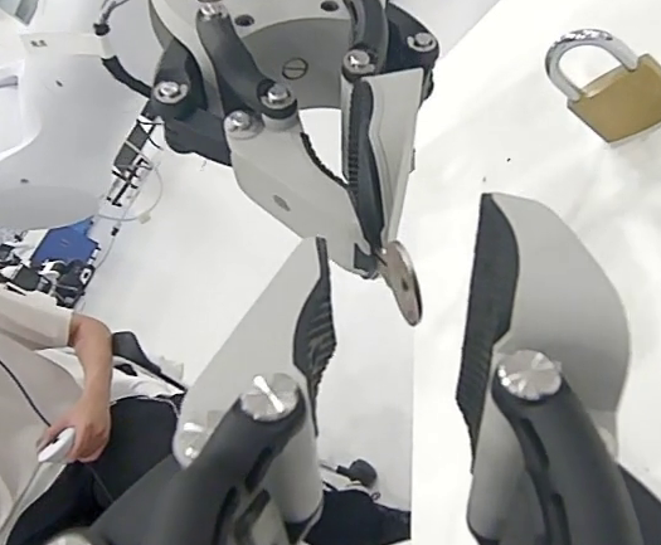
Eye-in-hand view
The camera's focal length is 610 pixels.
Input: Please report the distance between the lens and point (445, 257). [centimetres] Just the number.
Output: 37.9
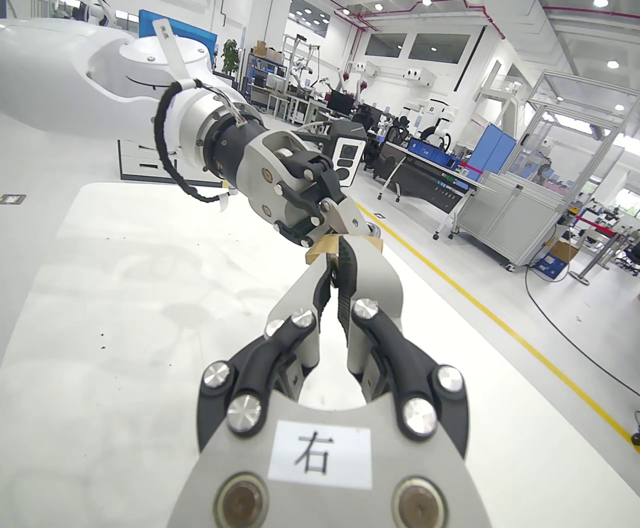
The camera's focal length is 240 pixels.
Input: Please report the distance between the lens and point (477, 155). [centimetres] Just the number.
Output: 576.5
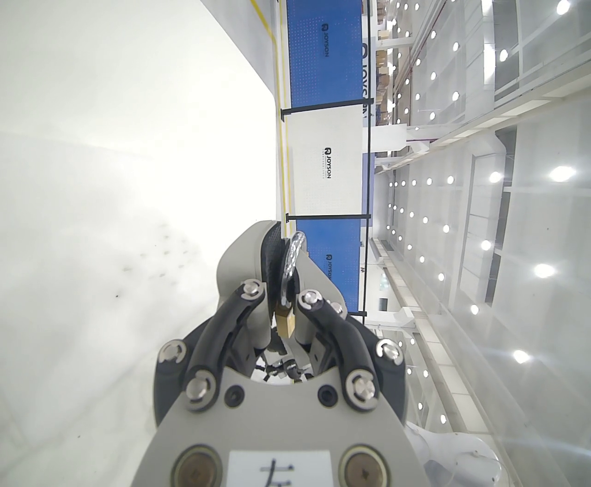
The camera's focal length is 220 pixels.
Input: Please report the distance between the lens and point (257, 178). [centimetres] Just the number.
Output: 49.2
